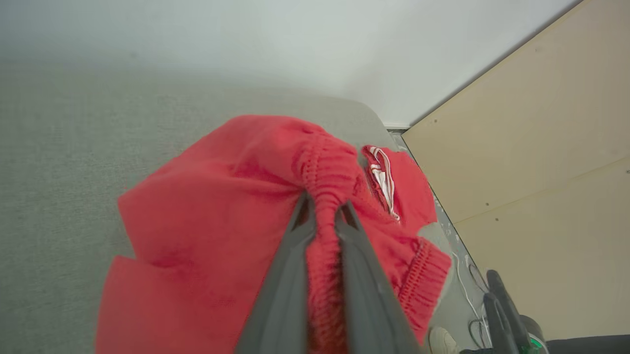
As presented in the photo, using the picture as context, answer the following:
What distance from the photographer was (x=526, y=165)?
1014 mm

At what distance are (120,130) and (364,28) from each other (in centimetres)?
60.2

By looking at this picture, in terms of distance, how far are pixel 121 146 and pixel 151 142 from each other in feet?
0.097

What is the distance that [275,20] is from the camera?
483 mm

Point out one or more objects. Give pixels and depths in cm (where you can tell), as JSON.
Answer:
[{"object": "waistband", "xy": [325, 171]}, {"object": "beige panel", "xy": [541, 147], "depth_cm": 96.6}]

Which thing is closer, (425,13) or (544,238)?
(425,13)

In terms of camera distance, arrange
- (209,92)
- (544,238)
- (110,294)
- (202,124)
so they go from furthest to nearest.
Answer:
(544,238)
(209,92)
(202,124)
(110,294)

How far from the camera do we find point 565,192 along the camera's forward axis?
872 millimetres

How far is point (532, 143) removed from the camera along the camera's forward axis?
38.97 inches

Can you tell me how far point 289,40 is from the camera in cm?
54.1

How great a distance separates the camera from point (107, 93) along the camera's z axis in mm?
273

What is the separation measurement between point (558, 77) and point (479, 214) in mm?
641

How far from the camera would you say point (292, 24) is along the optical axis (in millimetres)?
510

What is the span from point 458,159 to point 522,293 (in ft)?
2.145

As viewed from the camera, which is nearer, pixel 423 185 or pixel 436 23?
pixel 423 185

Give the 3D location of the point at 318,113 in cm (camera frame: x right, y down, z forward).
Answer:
(0.6, -16.0, 51.5)

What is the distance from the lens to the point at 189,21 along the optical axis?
0.411 meters

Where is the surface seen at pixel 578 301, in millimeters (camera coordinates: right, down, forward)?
(1036, 452, 871)
